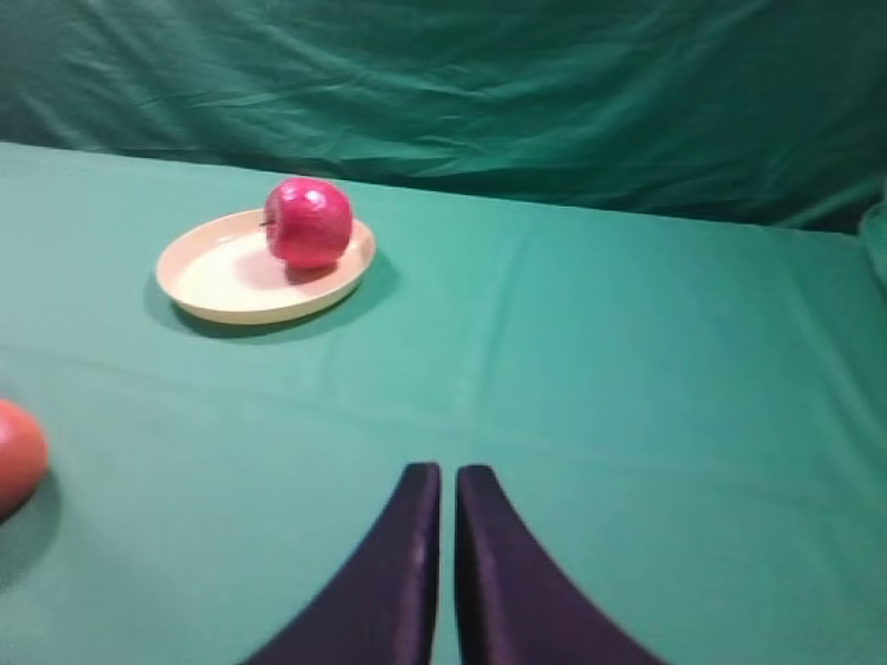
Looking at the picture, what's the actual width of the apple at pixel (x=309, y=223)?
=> I'd put it at 7.2 cm.
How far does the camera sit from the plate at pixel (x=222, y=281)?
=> It's 60.0 cm away.
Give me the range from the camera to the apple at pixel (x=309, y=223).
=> The depth is 55.8 cm.
